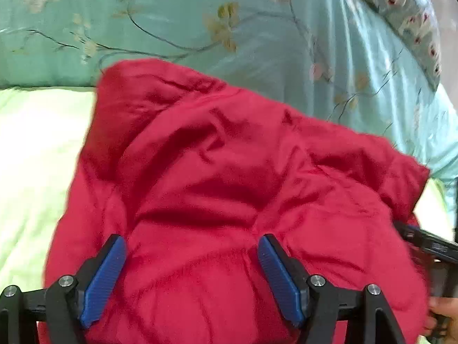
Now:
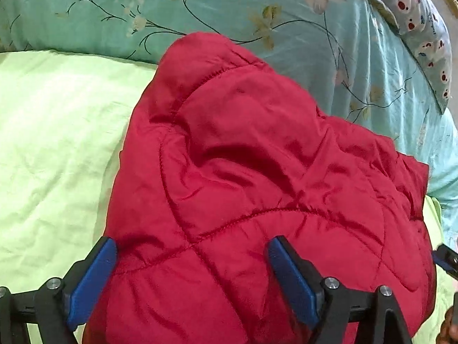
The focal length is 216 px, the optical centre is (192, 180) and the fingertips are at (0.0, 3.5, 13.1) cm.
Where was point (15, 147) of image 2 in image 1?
out of view
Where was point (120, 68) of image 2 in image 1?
[80, 98]
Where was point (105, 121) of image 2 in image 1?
[62, 163]
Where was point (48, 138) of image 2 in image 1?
[13, 187]
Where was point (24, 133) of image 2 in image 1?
out of view
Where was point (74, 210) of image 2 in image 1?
[41, 259]
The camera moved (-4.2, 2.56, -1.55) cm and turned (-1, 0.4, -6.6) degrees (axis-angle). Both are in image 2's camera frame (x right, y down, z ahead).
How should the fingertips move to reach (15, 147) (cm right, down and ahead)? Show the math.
Same point in image 1: out of view, so can't triangulate
Depth by eye ≈ 16.6 cm
Right of the camera ≈ -18.4 cm
Down from the camera ≈ -3.5 cm
From the fingertips = (right, down, depth) − fingertips = (-18.4, -3.5, 16.6) − (0.0, 3.5, 13.1) = (-18.4, -7.0, 3.5) cm
Between the fingers? no
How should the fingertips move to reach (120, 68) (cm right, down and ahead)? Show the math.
Same point in image 1: (80, 98)
Lens distortion: too large to triangulate
Depth by eye ≈ 26.7 cm
Right of the camera ≈ -10.3 cm
Down from the camera ≈ -16.0 cm
From the fingertips = (right, down, depth) − fingertips = (-10.3, -16.0, 26.7) − (0.0, 3.5, 13.1) = (-10.3, -19.5, 13.6) cm
Between the fingers? no
